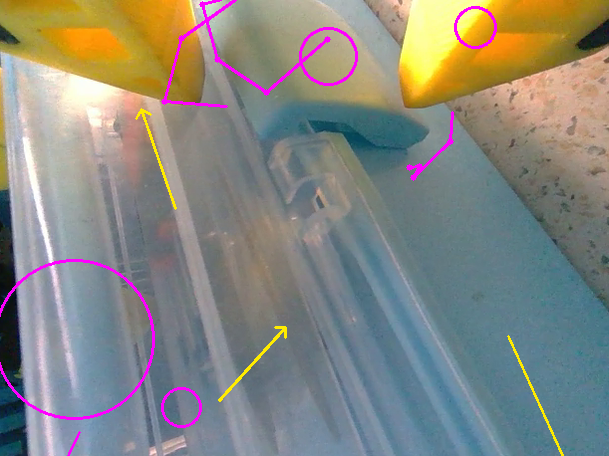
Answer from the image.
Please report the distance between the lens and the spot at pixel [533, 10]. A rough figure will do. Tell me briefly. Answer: 6 cm, roughly.
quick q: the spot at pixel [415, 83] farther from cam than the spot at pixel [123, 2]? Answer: Yep.
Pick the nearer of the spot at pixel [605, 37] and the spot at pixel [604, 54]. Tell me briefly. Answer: Going with the spot at pixel [605, 37].
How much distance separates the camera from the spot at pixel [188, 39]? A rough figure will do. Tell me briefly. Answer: That's 8 cm.
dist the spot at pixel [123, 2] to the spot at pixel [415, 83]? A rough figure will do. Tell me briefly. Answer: The distance is about 6 cm.
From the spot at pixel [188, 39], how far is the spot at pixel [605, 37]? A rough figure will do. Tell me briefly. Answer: I'd say 8 cm.
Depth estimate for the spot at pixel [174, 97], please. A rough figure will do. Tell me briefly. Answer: It's roughly 8 cm from the lens.
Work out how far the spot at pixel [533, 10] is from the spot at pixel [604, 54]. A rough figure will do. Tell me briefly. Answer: Somewhere around 6 cm.
